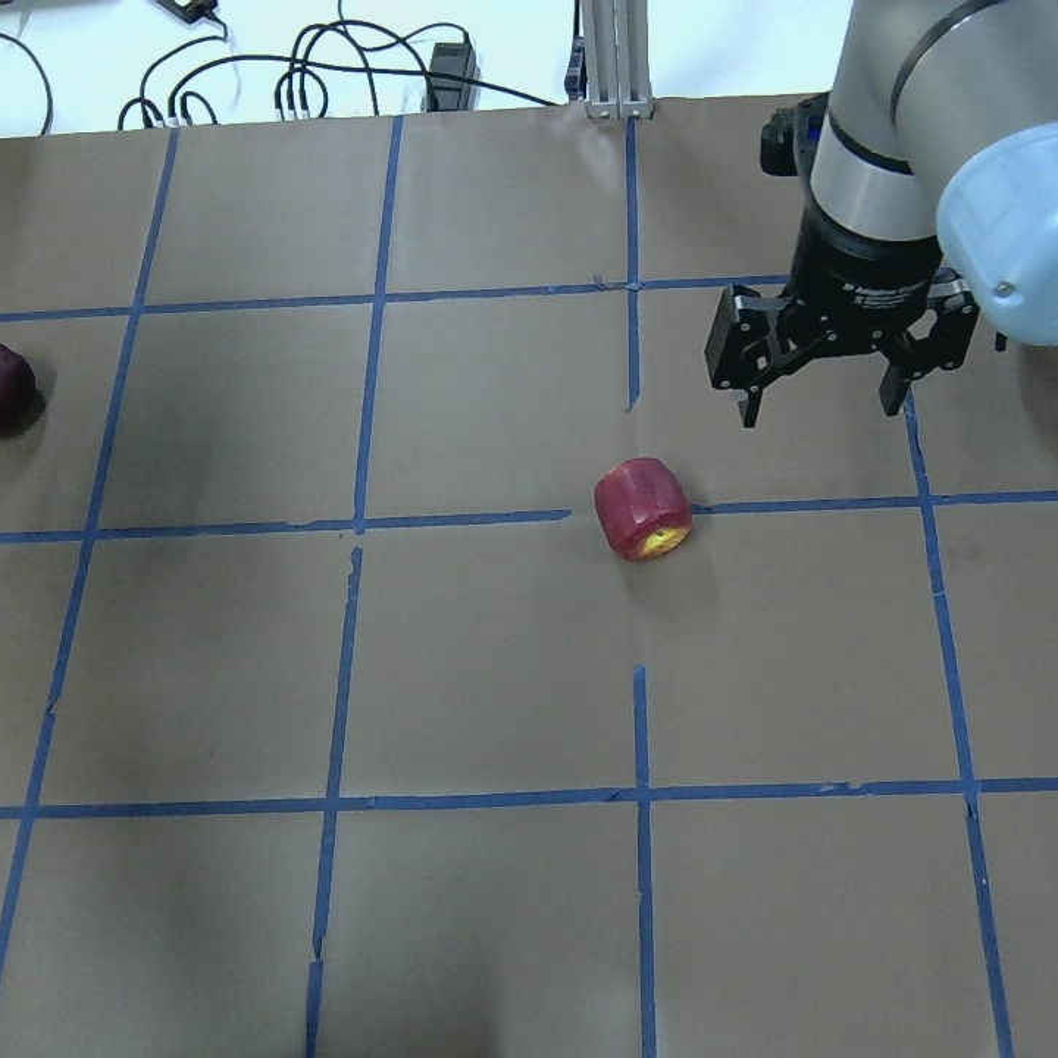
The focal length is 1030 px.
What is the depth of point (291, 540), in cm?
89.6
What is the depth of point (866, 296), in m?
0.517
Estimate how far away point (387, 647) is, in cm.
84.3
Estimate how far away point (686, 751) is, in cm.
79.8
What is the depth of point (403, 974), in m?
0.742
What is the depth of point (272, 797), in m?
0.799
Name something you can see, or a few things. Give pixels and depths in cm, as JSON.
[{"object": "aluminium frame post", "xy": [617, 33], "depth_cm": 97.4}]
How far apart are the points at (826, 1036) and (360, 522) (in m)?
0.546
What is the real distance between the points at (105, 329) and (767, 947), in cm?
81.9
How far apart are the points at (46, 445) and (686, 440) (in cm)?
58.9
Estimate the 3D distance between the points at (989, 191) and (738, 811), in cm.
54.3
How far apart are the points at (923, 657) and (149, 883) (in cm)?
62.3
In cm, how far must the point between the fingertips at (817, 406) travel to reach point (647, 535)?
21.5
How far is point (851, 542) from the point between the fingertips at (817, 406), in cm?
23.8
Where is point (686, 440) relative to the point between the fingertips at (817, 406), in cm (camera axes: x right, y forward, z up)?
-6.5, 25.7, 0.1
